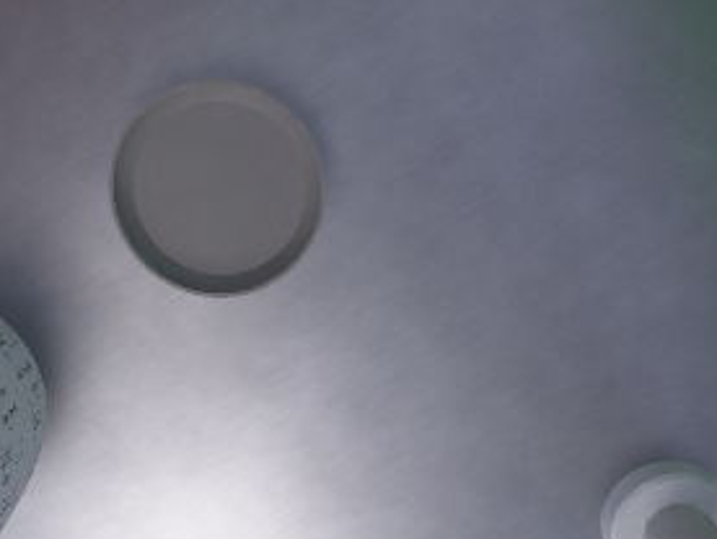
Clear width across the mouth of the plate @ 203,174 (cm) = 13
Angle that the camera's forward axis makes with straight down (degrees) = 13
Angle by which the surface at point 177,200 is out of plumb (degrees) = 90
